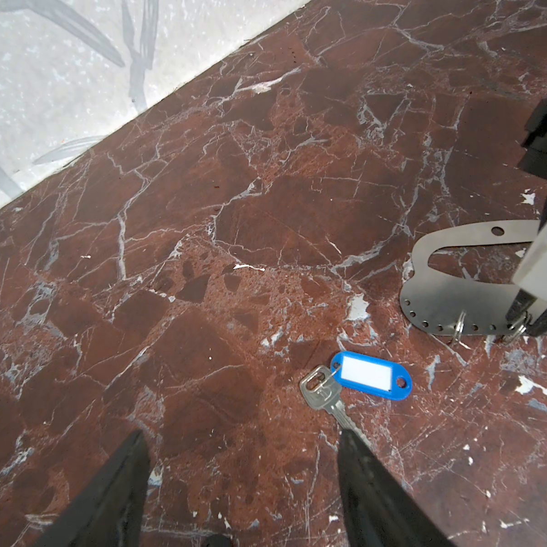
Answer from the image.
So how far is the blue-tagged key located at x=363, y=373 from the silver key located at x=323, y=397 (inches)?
1.2 inches
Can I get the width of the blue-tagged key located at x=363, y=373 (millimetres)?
21 millimetres
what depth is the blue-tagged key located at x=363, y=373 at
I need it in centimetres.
19.9 centimetres
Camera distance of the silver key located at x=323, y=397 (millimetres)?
198 millimetres
